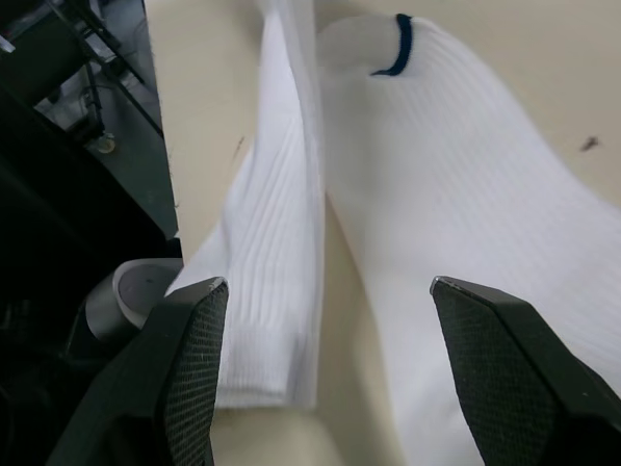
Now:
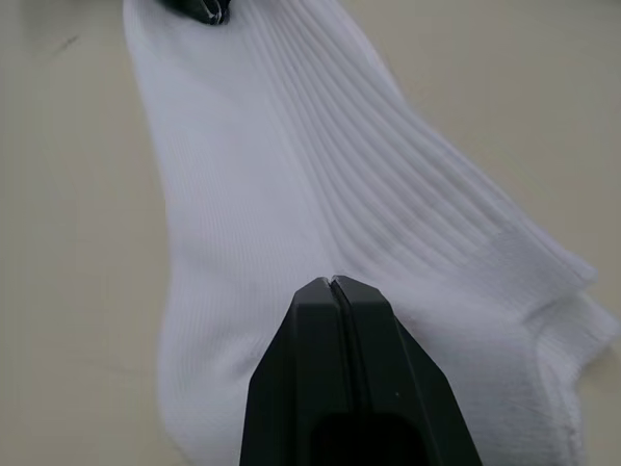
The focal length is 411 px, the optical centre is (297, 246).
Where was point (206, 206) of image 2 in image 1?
[399, 244]
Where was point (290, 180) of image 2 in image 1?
[460, 204]
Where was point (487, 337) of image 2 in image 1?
out of view
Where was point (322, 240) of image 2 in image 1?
[506, 248]
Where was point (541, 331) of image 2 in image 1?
out of view
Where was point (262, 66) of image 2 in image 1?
[399, 110]
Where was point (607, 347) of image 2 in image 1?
out of view
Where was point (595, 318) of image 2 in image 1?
out of view
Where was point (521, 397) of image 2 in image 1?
out of view
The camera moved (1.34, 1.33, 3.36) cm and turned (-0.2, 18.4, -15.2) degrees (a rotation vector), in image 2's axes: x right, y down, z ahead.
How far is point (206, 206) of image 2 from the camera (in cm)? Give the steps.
Same point in image 1: (399, 244)
Lens distortion: small
Corrected for the turn = (399, 244) rotated by (0.2, -18.4, 15.2) degrees = (264, 251)
Disparity in x = 264 - 206 = 58 px
Pixels from centre = 264 - 297 = -33 px
Depth = (focal length · move right - pixels from centre · move ahead) / disparity = (411 · 1.34 - (-33) · 3.36) / 58 = (550.74 - (-110.88)) / 58 = 661.62 / 58 = 11.4 cm
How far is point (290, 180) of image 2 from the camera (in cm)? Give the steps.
Same point in image 1: (460, 204)
Lens distortion: small
Corrected for the turn = (460, 204) rotated by (0.2, -18.4, 15.2) degrees = (327, 230)
Disparity in y = 230 - 180 = 50 px
Pixels from centre = 230 - 246 = -16 px
Depth = (focal length · move down - pixels from centre · move ahead) / disparity = (411 · 1.33 - (-16) · 3.36) / 50 = (546.63 - (-53.76)) / 50 = 600.39 / 50 = 12.0 cm
